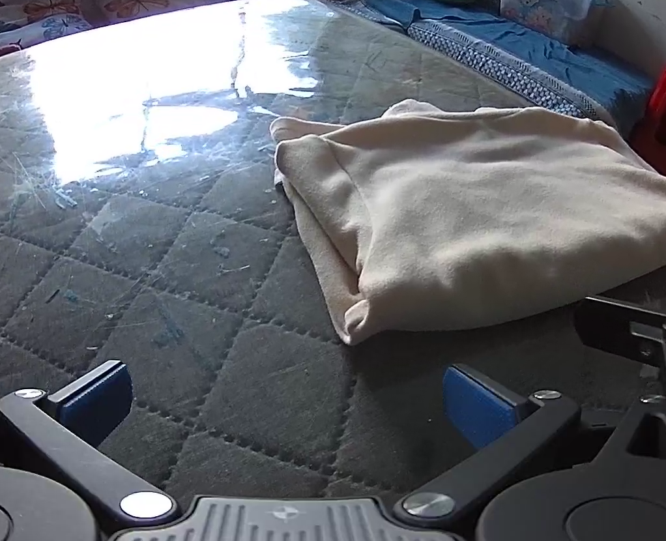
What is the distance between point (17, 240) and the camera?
0.702ft

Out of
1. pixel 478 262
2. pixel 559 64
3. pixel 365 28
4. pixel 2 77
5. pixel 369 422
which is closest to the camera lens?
pixel 369 422

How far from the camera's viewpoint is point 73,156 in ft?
0.90

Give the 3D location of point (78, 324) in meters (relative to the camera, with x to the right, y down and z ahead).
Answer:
(-0.105, 0.024, 0.181)

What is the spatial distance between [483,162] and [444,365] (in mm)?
130

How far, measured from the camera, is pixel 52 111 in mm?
319

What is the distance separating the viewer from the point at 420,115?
27.9cm

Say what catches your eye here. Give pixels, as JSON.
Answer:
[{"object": "clear glossy sheet", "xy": [181, 285]}]

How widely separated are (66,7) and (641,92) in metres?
1.96

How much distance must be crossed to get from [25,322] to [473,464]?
18.8 centimetres

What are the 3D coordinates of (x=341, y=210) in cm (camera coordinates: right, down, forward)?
(0.4, -2.6, 21.2)

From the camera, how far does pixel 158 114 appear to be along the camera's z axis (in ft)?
1.04

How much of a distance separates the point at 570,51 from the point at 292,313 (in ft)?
5.71

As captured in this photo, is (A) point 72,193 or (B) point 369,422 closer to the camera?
(B) point 369,422

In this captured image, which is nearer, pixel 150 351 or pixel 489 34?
pixel 150 351

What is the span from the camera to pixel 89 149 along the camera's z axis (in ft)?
0.92

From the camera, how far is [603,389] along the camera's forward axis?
0.18 metres

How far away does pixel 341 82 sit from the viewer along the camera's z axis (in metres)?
0.38
